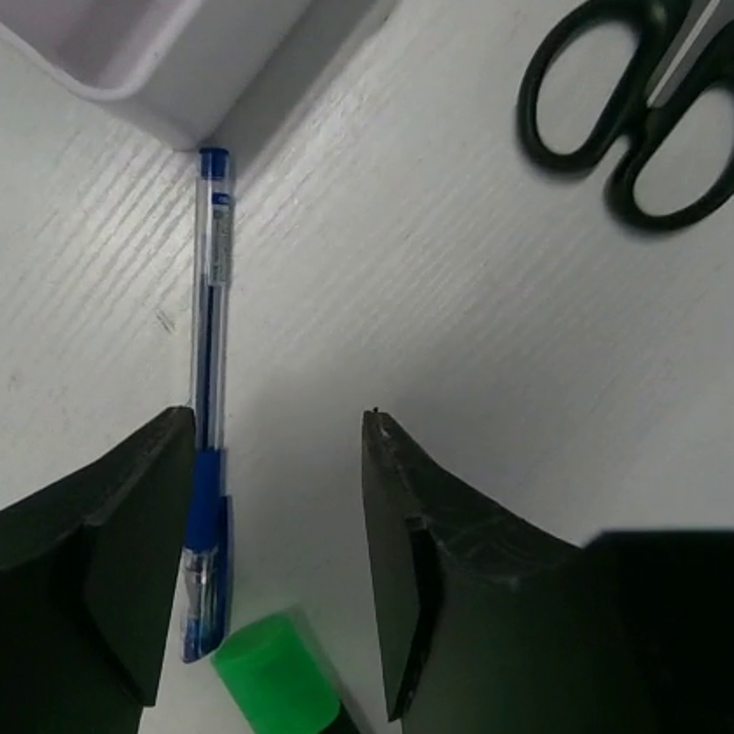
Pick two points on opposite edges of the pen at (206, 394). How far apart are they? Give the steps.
Real span ≈ 14.8 cm
Opposite edges: (204, 654), (209, 149)
Span in pixels = √((209 − 204)² + (654 − 149)²) = 505 px
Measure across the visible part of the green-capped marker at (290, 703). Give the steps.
Real span ≈ 2.6 cm
Opposite edges: (251, 727), (328, 681)
Span in pixels = √((328 − 251)² + (727 − 681)²) = 90 px
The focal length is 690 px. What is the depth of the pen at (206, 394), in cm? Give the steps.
Depth = focal length × real span ÷ span in pixels = 690 × 14.8 ÷ 505 = 20.2 cm
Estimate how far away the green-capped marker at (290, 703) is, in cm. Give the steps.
Depth = focal length × real span ÷ span in pixels = 690 × 2.6 ÷ 90 = 19.9 cm
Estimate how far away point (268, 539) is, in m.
0.205
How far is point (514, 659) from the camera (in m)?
0.052
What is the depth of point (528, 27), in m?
0.184
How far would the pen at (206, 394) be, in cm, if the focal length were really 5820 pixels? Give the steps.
Depth = focal length × real span ÷ span in pixels = 5820 × 14.8 ÷ 505 = 170.6 cm
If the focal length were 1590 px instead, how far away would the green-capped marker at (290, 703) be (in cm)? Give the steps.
Depth = focal length × real span ÷ span in pixels = 1590 × 2.6 ÷ 90 = 45.9 cm
